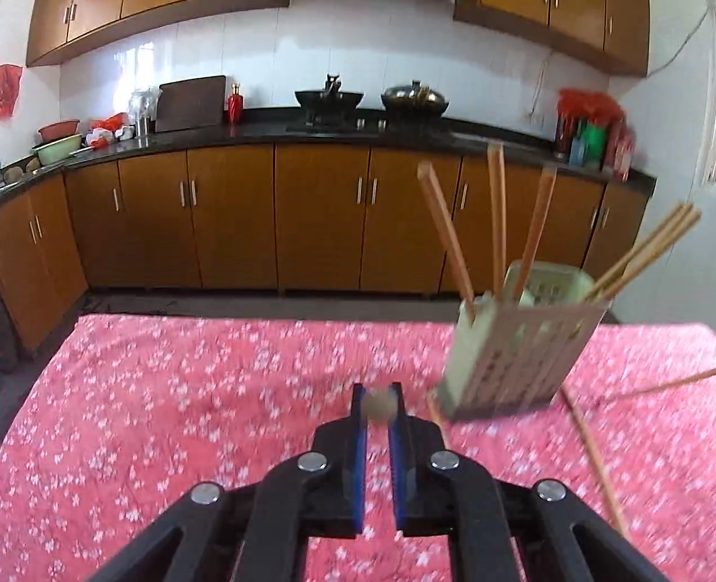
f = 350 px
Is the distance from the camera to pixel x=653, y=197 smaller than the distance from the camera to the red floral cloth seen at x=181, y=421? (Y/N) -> N
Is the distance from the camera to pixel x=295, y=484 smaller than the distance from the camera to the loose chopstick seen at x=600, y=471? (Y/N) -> Y
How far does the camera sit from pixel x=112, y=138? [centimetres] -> 149.0
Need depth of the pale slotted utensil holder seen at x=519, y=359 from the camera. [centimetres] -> 26.8
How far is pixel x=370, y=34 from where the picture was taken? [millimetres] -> 1460
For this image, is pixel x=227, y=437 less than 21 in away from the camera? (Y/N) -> Y
